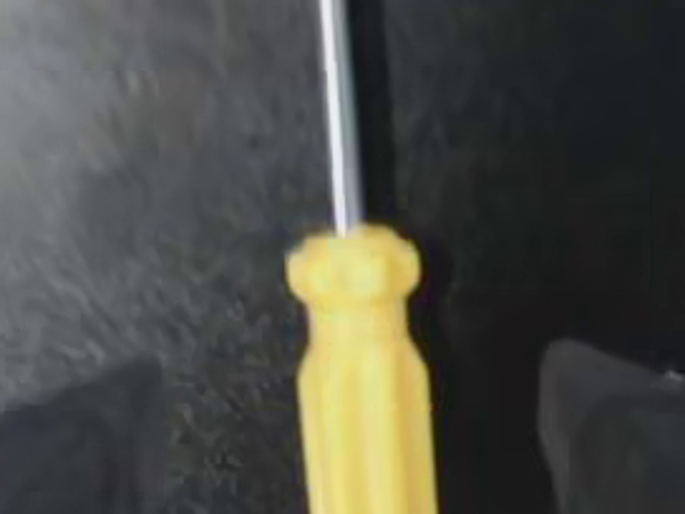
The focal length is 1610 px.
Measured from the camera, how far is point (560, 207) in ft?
0.737

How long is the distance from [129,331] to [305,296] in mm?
29

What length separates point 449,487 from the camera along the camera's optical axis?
229mm

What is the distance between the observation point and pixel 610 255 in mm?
224

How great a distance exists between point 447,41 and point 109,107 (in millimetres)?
48

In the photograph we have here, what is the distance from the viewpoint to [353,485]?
0.710 feet

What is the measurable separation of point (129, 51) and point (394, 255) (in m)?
0.049

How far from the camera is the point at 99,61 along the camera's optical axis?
0.230 m

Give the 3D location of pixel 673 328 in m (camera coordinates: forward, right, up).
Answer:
(0.224, 0.046, -0.010)

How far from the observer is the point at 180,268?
0.755 ft

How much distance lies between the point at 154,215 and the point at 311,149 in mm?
24

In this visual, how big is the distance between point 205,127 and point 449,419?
5.4 cm

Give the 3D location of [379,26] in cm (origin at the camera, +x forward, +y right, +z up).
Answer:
(22.6, 0.5, 3.2)

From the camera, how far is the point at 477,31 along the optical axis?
0.225m

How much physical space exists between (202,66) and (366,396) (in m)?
0.053

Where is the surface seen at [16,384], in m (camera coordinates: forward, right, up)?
(0.234, -0.048, -0.019)

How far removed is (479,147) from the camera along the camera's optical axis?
225mm

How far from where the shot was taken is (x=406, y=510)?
0.217 metres
